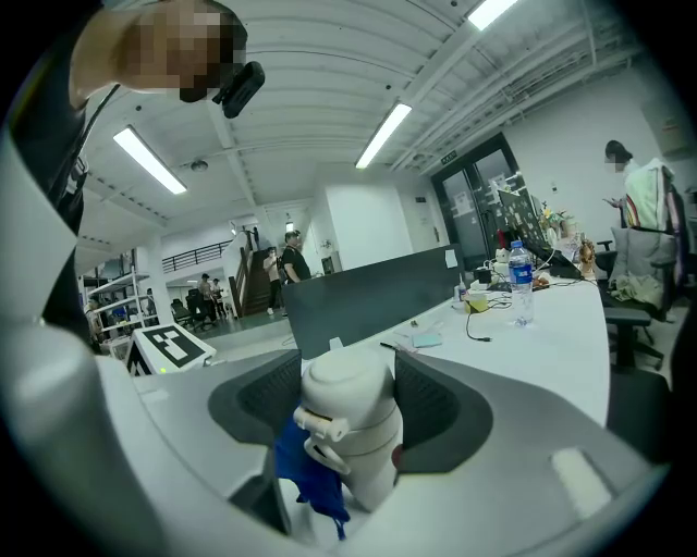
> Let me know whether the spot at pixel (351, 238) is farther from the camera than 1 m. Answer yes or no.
Yes
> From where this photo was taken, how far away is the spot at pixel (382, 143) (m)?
1.75 m
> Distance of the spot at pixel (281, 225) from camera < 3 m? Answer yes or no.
No
